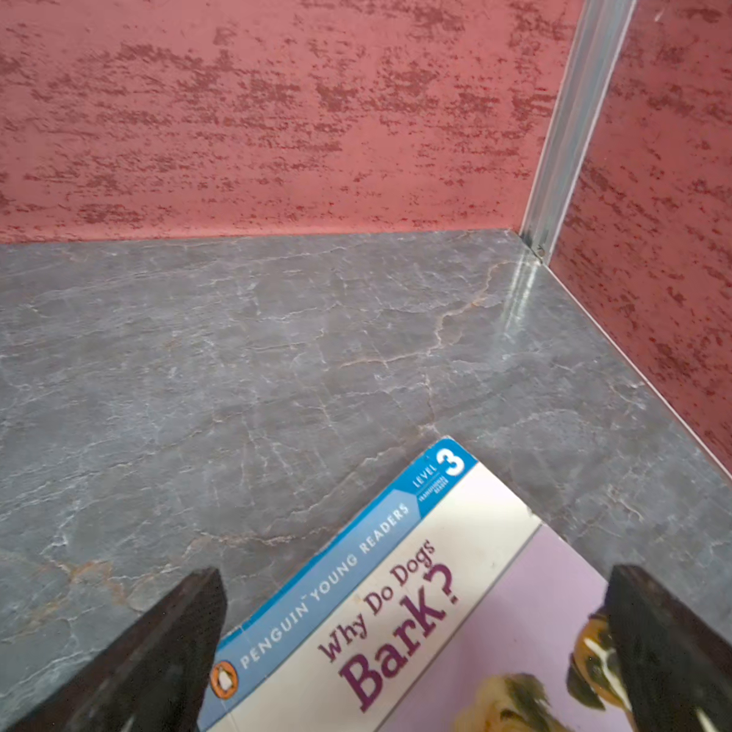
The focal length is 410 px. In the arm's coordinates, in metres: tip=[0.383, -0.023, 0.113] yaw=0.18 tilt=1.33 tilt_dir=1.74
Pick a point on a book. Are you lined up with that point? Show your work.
Book: pixel (434, 626)
Spot straight below the gripper: (393, 704)
Offset right in the picture ≈ 0.015 m
Offset up in the picture ≈ 0.024 m
Picture right, in the arm's axes = (cos(yaw), sin(yaw)) = (cos(0.18), sin(0.18)) = (0.984, 0.179)
Picture up, in the arm's axes = (-sin(yaw), cos(yaw)) = (-0.179, 0.984)
Move = offset right × picture right + offset up × picture up = 0.015 × (0.984, 0.179) + 0.024 × (-0.179, 0.984) = (0.010, 0.026) m
Goal = tip + move = (0.383, -0.023) + (0.010, 0.026) = (0.393, 0.003) m
Length of the move = √(0.010² + 0.026²) = 0.028 m
Lined up (within 0.02 m)? 0.028 ≥ 0.02, so no
